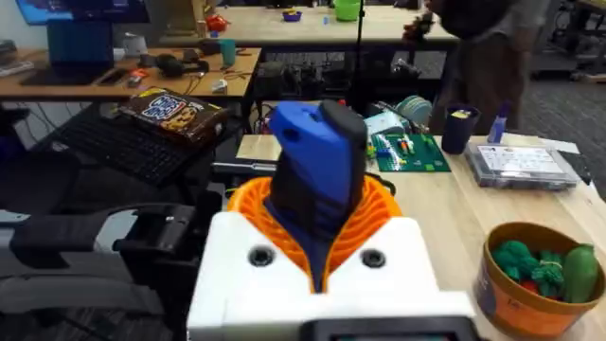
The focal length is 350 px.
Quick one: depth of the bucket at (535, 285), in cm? The depth is 44.6 centimeters.
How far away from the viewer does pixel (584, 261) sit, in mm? Around 438 millimeters.
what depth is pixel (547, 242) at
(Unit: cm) It's roughly 50.3 centimeters from the lens.
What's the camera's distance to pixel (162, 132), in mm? It's 878 millimeters away.
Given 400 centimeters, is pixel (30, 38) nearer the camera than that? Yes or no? Yes
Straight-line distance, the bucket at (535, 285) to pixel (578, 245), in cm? My estimate is 9.1 centimeters.
